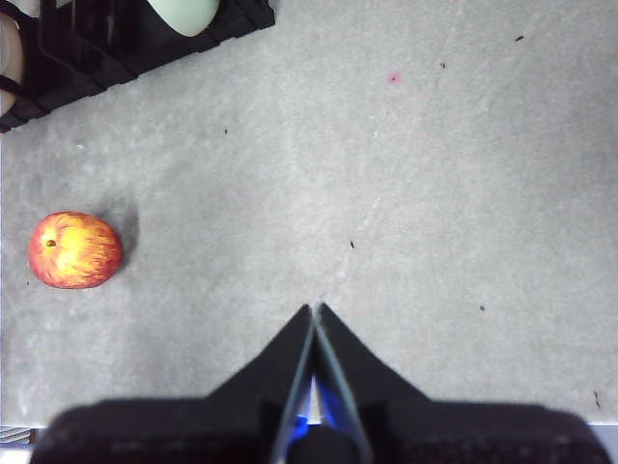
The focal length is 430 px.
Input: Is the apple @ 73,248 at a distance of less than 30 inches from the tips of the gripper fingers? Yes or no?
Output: yes
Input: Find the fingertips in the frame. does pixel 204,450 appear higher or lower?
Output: lower
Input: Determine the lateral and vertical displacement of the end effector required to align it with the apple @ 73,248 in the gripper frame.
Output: 8.3 inches left and 3.2 inches down
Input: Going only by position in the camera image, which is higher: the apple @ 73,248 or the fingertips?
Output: the apple @ 73,248
